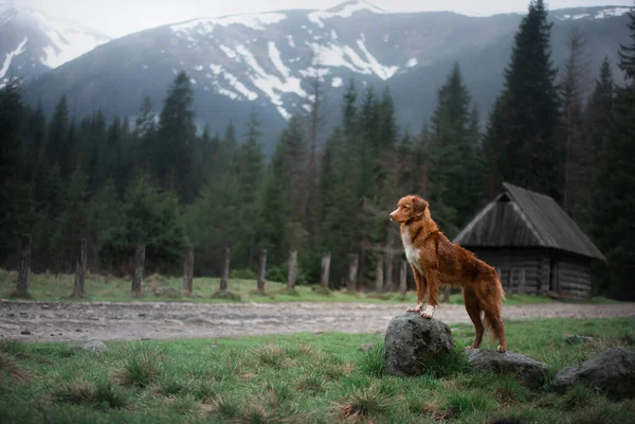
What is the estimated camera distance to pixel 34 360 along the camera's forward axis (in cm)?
691

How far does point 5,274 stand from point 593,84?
60.5 m

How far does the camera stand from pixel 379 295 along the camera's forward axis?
27.9 metres

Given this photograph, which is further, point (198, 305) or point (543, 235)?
point (543, 235)

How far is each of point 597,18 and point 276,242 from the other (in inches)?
1568

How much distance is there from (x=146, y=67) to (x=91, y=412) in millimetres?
78787

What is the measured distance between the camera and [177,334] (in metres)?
11.1

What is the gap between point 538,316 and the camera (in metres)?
19.8

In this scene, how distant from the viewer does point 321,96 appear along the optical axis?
198ft

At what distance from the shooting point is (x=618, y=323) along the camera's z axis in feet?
51.9

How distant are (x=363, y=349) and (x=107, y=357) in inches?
175

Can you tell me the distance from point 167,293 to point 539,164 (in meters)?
45.7

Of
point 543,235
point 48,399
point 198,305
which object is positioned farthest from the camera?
point 543,235

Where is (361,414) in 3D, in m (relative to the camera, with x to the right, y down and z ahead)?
(0.44, 2.03, 5.39)

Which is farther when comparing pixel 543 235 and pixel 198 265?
pixel 198 265

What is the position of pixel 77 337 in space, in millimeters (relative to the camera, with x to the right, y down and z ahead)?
(-4219, 2207, 9469)

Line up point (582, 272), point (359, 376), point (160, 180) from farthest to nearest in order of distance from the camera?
1. point (160, 180)
2. point (582, 272)
3. point (359, 376)

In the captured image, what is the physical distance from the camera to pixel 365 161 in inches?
2172

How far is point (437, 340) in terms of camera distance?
7.35 metres

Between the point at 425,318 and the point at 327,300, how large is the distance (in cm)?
1672

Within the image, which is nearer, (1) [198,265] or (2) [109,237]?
(2) [109,237]

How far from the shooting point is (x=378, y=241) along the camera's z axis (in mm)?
49844

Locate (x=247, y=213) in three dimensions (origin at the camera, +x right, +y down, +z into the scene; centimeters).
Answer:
(-672, 15, 5141)
